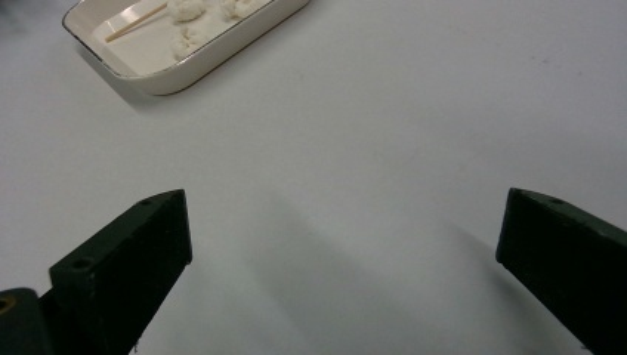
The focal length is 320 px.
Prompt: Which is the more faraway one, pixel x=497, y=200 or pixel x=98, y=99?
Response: pixel x=98, y=99

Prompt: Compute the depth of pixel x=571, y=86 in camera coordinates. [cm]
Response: 14.0 cm

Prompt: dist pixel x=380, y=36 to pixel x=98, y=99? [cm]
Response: 17.5 cm

